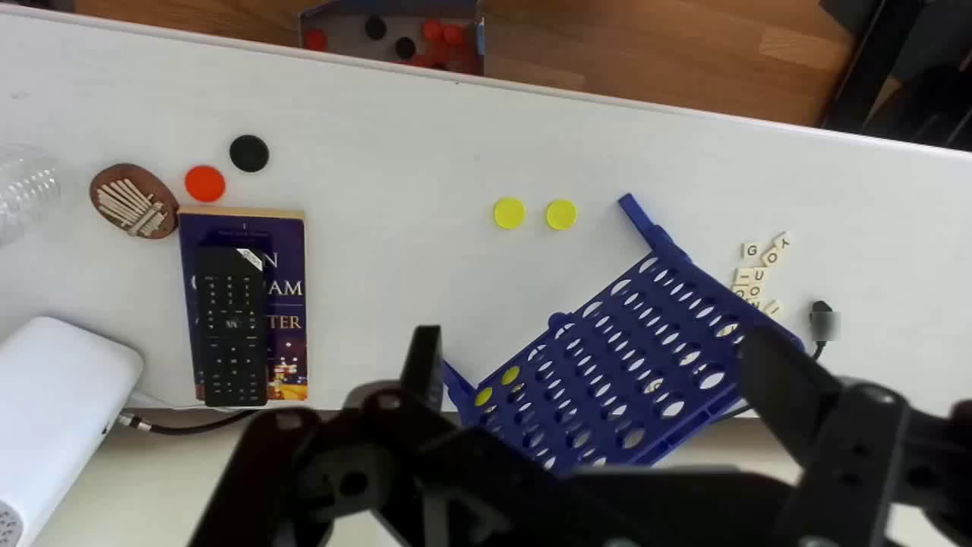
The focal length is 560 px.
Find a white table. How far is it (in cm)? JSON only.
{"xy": [396, 228], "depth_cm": 55.0}
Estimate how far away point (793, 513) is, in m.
0.076
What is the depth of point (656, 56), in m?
1.166
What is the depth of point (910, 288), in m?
0.672
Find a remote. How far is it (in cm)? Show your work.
Position in the image: (231, 333)
Edge pixels: (196, 327), (266, 325)
Apparent size = sqrt((266 - 196)^2 + (327 - 325)^2) = 70 px
Real size ≈ 6.3 cm
Distance = focal length * real size / apparent size = 560 * 6.3 / 70 = 50.4 cm
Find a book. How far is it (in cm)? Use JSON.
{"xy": [286, 342], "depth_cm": 56.9}
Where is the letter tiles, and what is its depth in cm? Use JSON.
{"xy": [752, 250], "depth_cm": 61.7}
